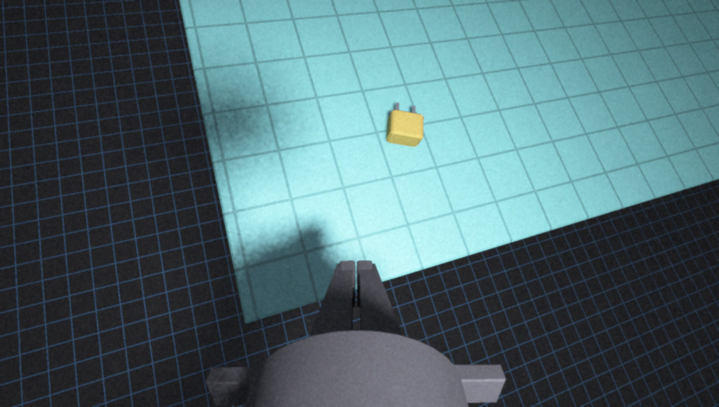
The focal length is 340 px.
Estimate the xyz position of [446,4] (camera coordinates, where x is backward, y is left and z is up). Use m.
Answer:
(-0.455, -0.115, 0.264)

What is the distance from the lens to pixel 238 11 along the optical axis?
0.390m

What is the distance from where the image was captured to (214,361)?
2.954ft

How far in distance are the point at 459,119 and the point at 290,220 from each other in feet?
0.752

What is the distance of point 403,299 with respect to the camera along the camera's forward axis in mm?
1042

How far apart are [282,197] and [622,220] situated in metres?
1.426

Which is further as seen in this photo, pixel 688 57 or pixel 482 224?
pixel 688 57

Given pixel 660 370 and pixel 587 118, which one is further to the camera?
pixel 660 370

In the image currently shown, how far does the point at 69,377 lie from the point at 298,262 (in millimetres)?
903

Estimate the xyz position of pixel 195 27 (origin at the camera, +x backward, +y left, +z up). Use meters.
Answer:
(-0.373, 0.178, 0.191)

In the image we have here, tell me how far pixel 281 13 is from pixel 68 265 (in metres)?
0.925

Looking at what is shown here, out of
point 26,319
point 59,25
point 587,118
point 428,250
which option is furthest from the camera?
point 59,25

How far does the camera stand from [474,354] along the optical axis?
1034mm

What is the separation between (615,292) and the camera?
1189mm

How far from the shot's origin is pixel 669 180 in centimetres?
43.7

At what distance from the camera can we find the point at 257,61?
1.231ft

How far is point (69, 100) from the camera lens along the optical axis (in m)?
1.032
